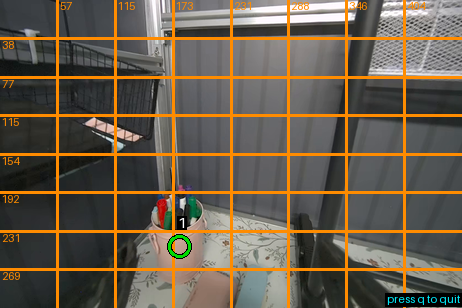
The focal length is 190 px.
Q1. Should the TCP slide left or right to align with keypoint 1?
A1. left

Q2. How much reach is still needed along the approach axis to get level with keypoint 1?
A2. 0.141 meters

